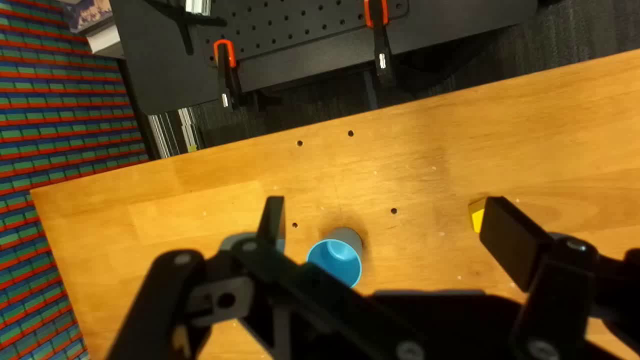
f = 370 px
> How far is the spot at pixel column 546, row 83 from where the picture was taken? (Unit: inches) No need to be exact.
18 inches
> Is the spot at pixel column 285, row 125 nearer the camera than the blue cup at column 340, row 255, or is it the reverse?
the blue cup at column 340, row 255
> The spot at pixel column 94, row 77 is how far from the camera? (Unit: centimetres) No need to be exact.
123 centimetres
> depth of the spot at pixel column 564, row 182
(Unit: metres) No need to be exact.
0.48 metres
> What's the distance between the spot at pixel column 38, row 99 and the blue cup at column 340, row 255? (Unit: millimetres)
1004 millimetres
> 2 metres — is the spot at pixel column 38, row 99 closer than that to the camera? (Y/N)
Y
